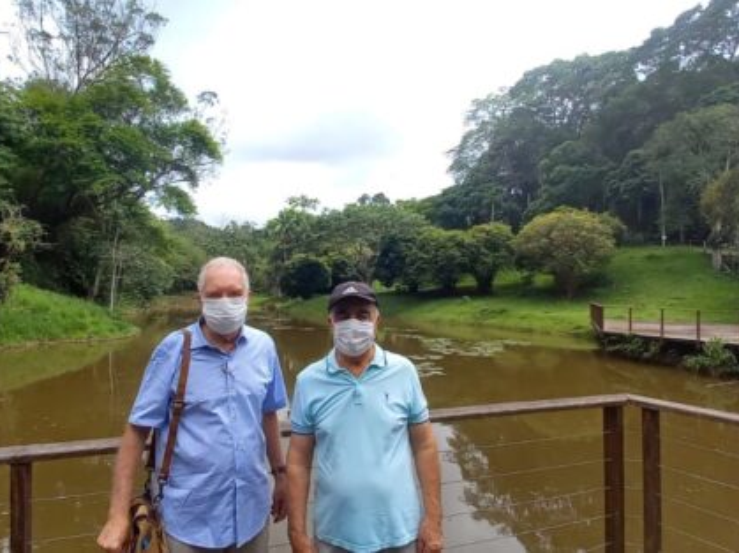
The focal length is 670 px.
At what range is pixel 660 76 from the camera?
40737 millimetres

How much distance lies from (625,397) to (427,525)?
134 cm

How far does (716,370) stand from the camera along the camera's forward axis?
14.0m

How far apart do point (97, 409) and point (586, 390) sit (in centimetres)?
861

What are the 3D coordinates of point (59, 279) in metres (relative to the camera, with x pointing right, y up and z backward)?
(-12.30, -0.11, -26.01)

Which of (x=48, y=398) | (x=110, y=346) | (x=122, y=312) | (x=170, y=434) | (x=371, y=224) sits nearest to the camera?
(x=170, y=434)

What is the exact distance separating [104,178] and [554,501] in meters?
20.2

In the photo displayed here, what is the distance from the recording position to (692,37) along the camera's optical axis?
134 ft

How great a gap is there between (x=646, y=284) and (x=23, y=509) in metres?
30.6

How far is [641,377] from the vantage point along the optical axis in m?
14.2

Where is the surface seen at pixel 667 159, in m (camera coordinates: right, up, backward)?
(14.51, 5.72, -33.18)

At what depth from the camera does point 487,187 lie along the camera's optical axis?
46.3 meters

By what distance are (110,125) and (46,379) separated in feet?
41.7

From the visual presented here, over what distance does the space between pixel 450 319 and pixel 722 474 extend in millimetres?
23059

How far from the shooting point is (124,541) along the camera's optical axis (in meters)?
1.75

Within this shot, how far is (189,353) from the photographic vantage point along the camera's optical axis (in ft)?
6.20

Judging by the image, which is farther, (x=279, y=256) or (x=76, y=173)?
(x=279, y=256)

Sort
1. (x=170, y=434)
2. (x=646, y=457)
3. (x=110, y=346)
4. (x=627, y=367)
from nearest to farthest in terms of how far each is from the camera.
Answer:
(x=170, y=434) < (x=646, y=457) < (x=627, y=367) < (x=110, y=346)

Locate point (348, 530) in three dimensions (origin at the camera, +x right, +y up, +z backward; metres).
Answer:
(-0.06, -0.71, -1.86)

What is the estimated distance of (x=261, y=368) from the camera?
1999 mm

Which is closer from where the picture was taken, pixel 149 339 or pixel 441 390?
pixel 441 390

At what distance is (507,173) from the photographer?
50341 mm

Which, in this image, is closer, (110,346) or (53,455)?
(53,455)
